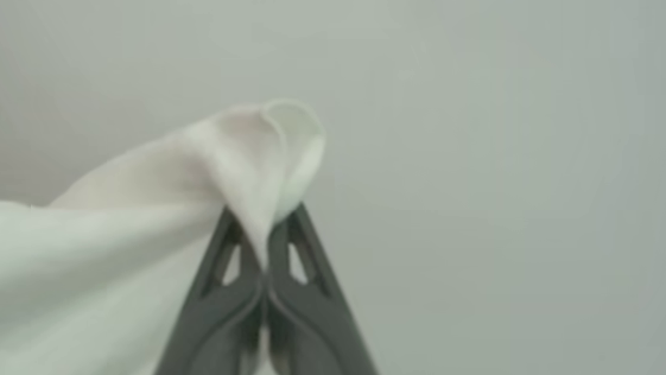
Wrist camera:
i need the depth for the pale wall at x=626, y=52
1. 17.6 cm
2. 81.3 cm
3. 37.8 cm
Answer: 3
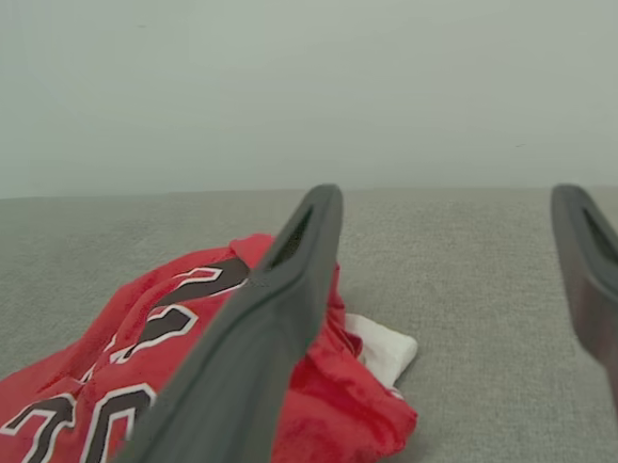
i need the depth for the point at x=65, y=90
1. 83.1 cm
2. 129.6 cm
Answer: 1
